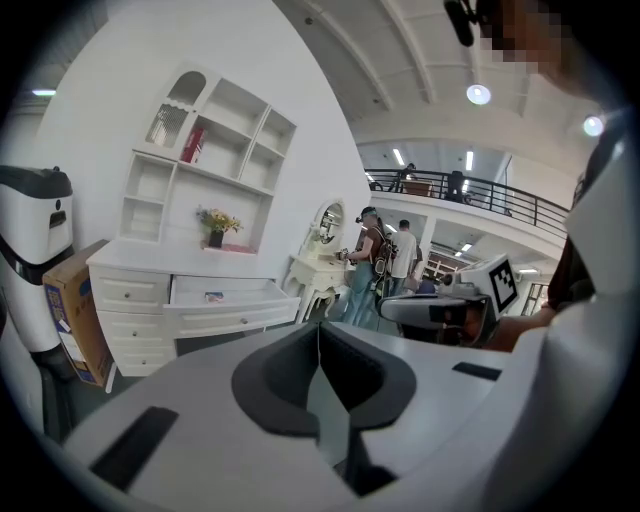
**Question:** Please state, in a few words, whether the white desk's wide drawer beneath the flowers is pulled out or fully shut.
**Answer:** It is pulled out.

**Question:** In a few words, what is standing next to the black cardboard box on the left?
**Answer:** The box is brown; a white-and-black machine stands beside it.

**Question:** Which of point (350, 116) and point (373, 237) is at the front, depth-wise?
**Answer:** Closer: point (373, 237)

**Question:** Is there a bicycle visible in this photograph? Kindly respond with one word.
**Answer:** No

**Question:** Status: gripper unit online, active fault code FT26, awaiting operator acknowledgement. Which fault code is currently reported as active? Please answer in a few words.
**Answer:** Fault code FT26

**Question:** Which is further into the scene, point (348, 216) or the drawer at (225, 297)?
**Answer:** Point (348, 216), I'd say.

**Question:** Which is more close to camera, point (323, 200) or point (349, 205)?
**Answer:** It's point (323, 200).

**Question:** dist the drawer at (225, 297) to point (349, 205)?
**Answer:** Roughly 6.7ft.

